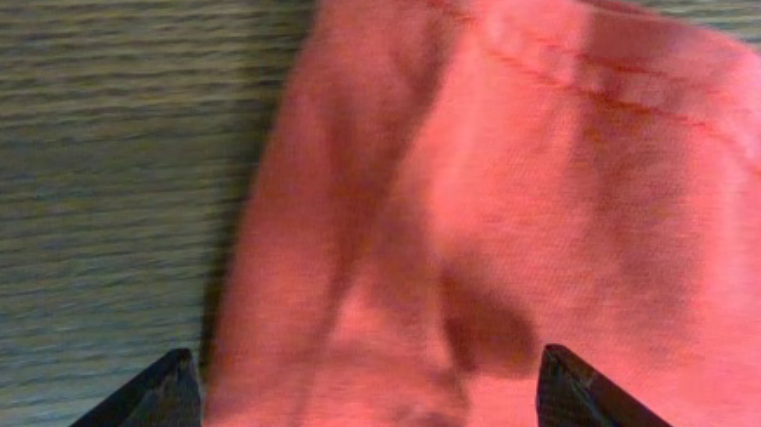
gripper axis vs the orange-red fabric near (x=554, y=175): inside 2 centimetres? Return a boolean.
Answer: false
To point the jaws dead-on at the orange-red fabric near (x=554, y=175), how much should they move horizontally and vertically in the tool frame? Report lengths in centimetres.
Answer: 3.5 centimetres to the right, 2.5 centimetres up.
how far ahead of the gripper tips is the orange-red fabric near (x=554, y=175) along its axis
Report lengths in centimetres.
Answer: Approx. 2.6 centimetres.
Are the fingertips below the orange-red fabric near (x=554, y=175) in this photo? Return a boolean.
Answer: True.
